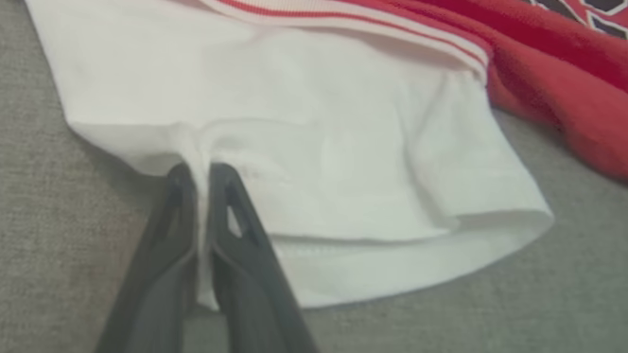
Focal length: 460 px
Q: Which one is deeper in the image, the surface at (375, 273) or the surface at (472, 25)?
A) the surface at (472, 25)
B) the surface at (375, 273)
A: A
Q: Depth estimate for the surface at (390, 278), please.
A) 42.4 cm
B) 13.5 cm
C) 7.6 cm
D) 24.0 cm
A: B
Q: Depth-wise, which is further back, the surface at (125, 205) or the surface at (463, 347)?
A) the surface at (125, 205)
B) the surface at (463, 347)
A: B
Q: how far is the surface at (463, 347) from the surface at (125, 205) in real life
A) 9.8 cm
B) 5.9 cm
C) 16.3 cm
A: A
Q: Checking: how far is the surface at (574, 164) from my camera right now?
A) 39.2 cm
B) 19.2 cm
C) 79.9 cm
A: B
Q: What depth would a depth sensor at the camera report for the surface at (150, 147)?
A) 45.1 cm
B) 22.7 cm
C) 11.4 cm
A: C
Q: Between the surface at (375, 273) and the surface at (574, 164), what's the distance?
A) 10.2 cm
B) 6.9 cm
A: A
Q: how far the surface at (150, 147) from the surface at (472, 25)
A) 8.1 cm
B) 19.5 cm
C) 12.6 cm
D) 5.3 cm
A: C
